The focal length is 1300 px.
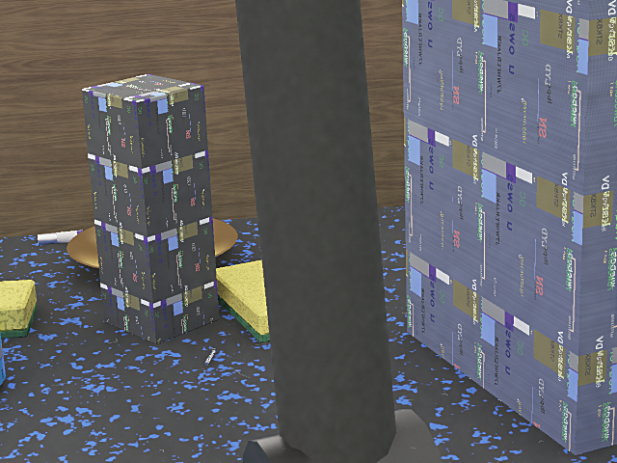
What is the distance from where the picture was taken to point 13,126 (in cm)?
145.0

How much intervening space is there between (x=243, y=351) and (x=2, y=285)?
0.225 meters

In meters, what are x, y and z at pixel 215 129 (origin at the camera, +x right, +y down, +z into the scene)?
(-0.106, -0.116, 1.483)

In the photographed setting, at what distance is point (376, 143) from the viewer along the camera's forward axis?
1.514 m

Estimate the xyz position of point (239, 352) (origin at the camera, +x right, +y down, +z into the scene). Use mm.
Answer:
(-53, 93, 1001)

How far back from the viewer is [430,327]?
0.985m

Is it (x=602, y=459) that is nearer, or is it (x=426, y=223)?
(x=602, y=459)

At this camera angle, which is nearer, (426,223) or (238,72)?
(426,223)

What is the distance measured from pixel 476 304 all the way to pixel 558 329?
0.329 feet

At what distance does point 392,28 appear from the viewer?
4.833 ft

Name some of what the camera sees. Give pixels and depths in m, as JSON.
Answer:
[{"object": "box", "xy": [152, 204], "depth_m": 0.988}, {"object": "battery", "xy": [57, 237], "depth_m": 1.252}]

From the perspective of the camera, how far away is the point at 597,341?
810 millimetres

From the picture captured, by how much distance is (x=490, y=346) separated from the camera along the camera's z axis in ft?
2.973

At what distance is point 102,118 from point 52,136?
0.485 metres

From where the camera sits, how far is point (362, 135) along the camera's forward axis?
1.430 ft

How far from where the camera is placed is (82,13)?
1.421 m

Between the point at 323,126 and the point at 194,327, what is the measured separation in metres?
0.635
